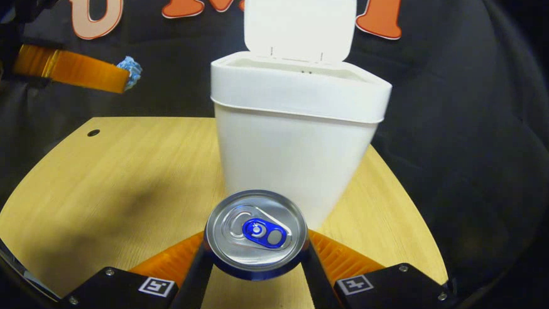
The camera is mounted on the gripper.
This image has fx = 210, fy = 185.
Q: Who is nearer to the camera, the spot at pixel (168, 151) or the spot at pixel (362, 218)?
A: It looks like the spot at pixel (362, 218) is nearer.
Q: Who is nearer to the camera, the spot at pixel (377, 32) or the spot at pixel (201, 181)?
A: It looks like the spot at pixel (201, 181) is nearer.
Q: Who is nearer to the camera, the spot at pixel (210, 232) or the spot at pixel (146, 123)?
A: It looks like the spot at pixel (210, 232) is nearer.
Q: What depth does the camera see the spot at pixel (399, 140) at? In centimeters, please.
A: Roughly 62.6 cm from the viewpoint.
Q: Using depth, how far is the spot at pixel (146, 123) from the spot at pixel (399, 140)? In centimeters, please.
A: Around 88.1 cm.
